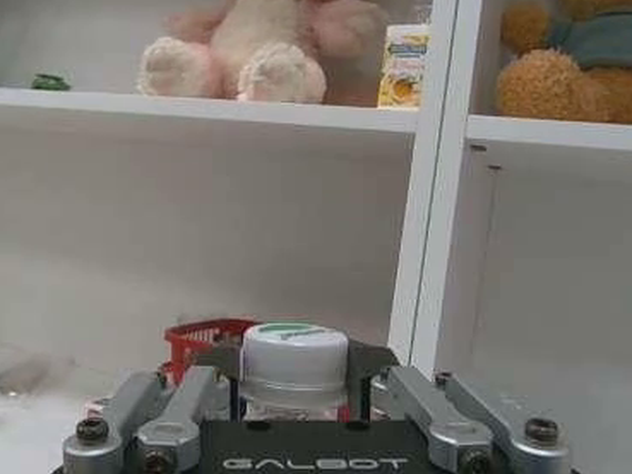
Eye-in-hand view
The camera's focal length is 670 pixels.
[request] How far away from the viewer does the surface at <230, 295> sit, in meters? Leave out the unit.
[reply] 0.856
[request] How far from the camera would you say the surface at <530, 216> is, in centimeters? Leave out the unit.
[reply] 73.7
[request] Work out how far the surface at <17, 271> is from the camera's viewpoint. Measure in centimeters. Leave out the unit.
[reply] 97.8
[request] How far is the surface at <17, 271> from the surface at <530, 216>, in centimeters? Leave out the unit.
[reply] 72.1
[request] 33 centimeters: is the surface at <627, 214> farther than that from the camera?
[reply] Yes.
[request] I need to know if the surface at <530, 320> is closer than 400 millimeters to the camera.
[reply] No.
